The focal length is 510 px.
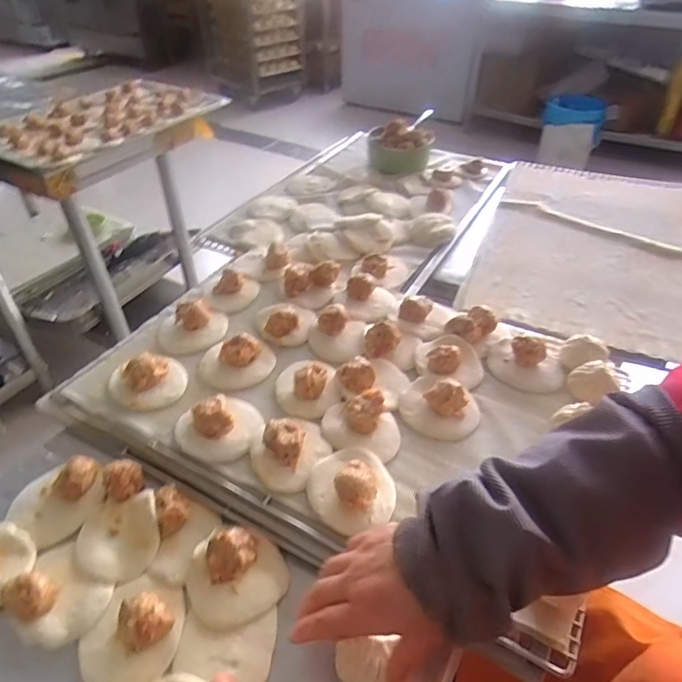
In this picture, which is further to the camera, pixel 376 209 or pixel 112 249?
pixel 112 249

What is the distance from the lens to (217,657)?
0.428 meters

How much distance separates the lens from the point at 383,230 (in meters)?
0.903

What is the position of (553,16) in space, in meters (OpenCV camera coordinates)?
(0.988, -1.507, 2.358)

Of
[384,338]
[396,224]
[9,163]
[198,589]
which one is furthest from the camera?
[9,163]

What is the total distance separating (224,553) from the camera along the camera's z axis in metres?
0.471

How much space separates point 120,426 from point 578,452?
0.480 m

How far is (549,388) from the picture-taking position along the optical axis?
636 mm

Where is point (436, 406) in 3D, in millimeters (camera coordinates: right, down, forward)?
(110, 75, 584)

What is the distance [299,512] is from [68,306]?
5.278 ft

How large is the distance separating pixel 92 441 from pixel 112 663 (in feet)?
0.807

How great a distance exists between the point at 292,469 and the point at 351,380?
134 mm

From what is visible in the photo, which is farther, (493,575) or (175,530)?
(175,530)

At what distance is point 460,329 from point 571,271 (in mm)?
288

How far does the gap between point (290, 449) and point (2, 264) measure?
6.876 feet

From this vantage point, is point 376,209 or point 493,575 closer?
point 493,575

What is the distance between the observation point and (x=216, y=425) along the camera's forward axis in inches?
21.91

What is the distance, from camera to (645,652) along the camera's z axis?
0.454 metres

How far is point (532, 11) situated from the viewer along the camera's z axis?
2.367 m

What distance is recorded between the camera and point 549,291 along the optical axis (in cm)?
80.4

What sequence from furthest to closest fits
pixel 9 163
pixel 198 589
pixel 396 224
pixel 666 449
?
pixel 9 163
pixel 396 224
pixel 198 589
pixel 666 449

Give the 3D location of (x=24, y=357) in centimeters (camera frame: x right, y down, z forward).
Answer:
(-95.5, 4.9, 155.3)

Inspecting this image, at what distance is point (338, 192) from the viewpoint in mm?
1083
